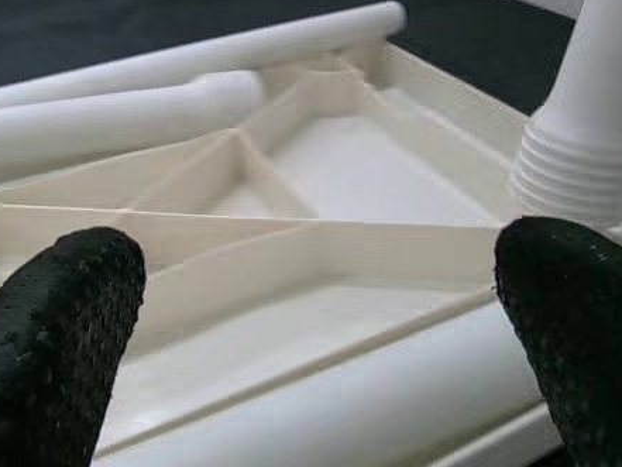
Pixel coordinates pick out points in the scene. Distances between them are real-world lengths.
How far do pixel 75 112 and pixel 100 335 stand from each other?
27.4 centimetres

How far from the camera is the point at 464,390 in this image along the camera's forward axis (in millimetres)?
192

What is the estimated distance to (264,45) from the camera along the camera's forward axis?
408mm

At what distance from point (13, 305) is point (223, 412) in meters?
0.114

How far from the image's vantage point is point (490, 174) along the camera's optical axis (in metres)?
0.330

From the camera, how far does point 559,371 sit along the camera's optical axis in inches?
3.35

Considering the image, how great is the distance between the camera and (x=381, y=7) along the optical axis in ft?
1.471

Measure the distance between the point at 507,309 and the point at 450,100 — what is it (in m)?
0.315

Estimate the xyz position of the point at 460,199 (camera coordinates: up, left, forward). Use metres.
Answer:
(0.019, -0.082, 0.324)

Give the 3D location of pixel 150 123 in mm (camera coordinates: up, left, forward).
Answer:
(64, 94, 333)

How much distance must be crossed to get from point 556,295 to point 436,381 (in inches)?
4.41

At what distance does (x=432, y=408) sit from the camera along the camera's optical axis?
0.614 ft

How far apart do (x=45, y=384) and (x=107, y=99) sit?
0.978ft

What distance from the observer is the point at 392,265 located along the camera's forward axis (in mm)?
274

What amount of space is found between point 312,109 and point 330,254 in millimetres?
161

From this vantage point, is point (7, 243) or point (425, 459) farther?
point (7, 243)

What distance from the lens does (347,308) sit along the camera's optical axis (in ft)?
0.851

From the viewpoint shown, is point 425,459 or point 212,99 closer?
point 425,459

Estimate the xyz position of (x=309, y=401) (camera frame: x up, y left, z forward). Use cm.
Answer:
(-5.0, 0.0, 17.8)

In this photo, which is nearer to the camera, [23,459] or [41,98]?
[23,459]

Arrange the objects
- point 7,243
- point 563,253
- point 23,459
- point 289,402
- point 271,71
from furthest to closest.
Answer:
point 271,71
point 7,243
point 289,402
point 563,253
point 23,459

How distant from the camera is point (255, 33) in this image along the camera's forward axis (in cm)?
41.4

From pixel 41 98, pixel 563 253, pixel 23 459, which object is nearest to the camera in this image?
pixel 23 459
